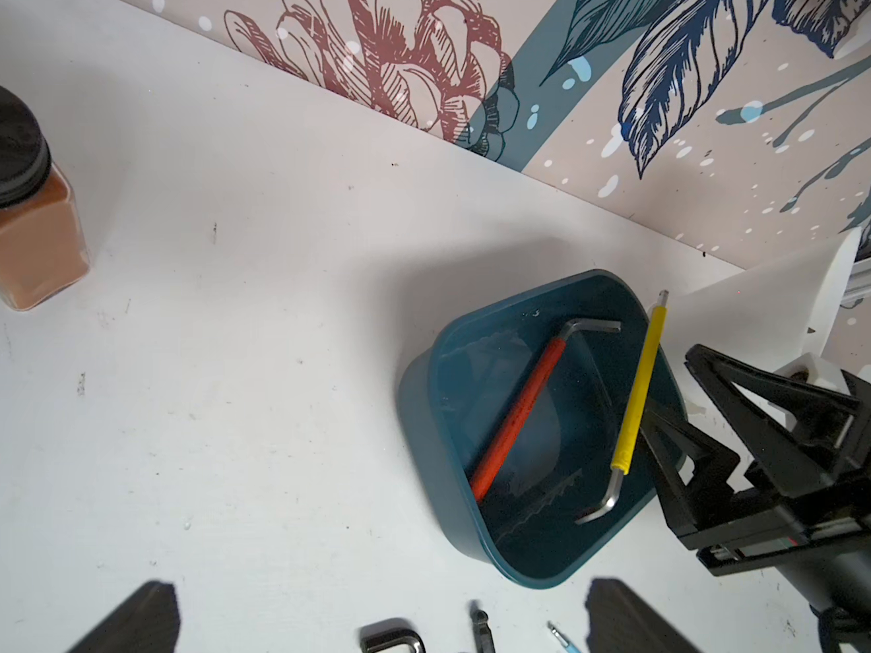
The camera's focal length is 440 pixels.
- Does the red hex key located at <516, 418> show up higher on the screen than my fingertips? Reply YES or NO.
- YES.
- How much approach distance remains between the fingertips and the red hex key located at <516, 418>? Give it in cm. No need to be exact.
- 23 centimetres.
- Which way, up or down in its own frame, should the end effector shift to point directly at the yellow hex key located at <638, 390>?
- Down.
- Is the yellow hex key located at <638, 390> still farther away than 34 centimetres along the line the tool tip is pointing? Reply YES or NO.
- NO.
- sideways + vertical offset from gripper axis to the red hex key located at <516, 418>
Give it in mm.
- 105 millimetres to the right, 120 millimetres down.
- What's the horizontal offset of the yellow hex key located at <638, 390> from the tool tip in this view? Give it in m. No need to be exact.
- 0.17 metres to the right.
